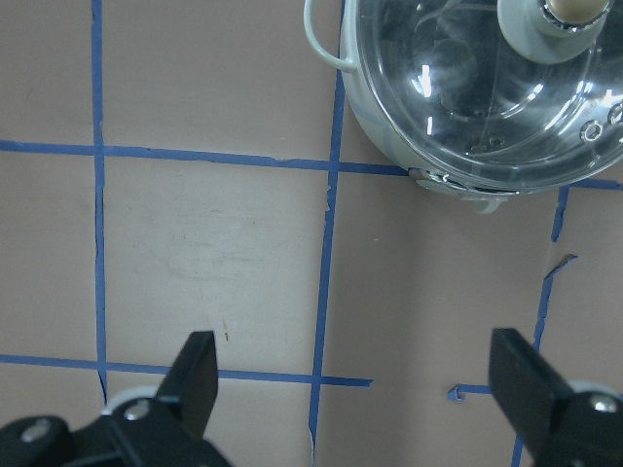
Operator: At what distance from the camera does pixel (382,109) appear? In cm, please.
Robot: 32.3 cm
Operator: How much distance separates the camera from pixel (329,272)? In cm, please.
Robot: 48.2 cm
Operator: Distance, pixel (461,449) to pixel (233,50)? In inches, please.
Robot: 19.6 in
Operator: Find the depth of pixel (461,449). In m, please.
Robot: 0.520 m
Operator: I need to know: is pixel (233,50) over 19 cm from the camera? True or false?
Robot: true
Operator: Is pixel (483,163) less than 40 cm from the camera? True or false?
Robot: true
